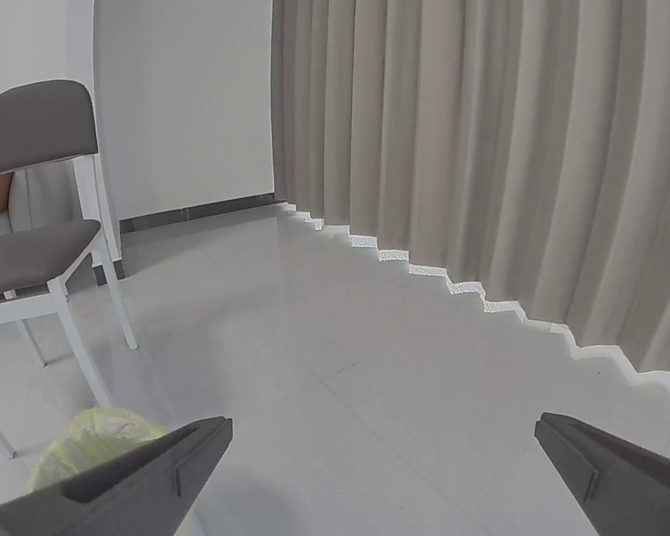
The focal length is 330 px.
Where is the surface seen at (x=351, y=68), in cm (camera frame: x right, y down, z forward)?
(6.6, -103.1, 156.7)

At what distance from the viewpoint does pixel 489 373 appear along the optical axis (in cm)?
85.9

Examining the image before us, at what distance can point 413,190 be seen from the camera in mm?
1390

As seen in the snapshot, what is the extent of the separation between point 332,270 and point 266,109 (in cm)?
147.5

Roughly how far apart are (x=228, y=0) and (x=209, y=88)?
62.5cm

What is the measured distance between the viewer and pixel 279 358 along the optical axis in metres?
0.97

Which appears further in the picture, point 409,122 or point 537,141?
point 409,122

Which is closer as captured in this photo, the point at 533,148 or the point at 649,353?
the point at 649,353

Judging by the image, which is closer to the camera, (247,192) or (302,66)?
(302,66)

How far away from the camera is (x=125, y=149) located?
1880 mm

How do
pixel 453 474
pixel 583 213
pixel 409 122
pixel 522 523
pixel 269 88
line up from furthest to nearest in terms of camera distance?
pixel 269 88 → pixel 409 122 → pixel 583 213 → pixel 453 474 → pixel 522 523

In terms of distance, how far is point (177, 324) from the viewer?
1.15 metres

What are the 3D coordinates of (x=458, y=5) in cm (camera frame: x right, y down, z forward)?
(44.4, -100.0, 100.0)

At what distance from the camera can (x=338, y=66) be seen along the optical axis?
158.9 centimetres

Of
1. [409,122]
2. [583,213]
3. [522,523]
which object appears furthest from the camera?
[409,122]

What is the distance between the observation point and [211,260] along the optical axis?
5.365 feet

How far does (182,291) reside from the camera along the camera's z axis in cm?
135.4

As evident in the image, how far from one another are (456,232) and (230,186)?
171.2 cm

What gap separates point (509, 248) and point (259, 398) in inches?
36.66

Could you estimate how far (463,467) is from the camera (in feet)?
2.01

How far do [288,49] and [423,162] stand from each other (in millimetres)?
1382

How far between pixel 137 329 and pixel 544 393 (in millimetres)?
1310

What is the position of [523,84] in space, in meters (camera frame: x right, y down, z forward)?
(0.575, -0.576, 0.853)
